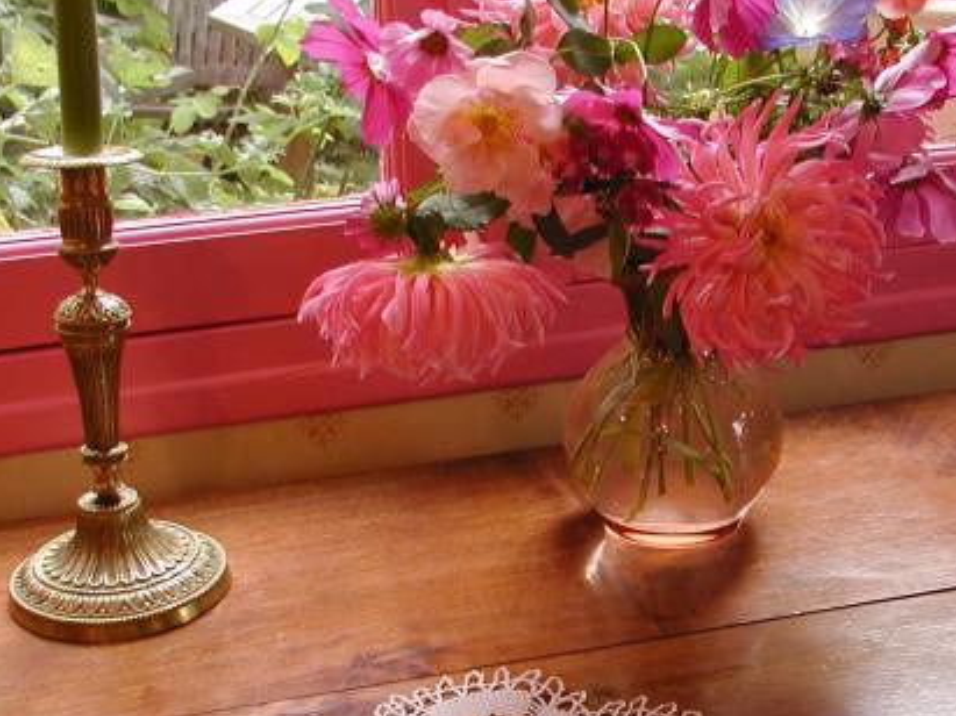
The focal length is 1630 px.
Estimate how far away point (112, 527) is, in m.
1.063
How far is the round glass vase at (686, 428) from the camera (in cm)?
109.3
